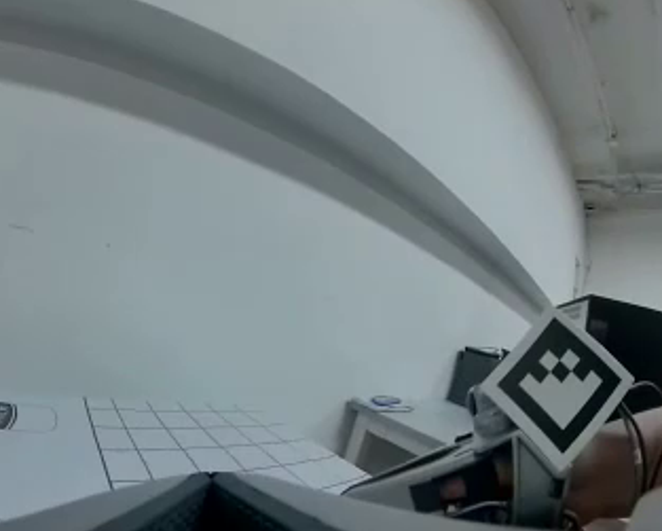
For my depth test, please say which of the spot at pixel (142, 119) and the spot at pixel (381, 53) is the farther object. The spot at pixel (381, 53), by depth.
For my depth test, please say which of the spot at pixel (502, 210) and the spot at pixel (343, 479) is the farther object. The spot at pixel (502, 210), by depth.
For my depth test, please say which of the spot at pixel (466, 267) and the spot at pixel (301, 77) is the farther object. The spot at pixel (466, 267), by depth.
Any idea how far the spot at pixel (301, 77) is from the spot at pixel (381, 53) (centimeters)? approx 37.0 centimetres
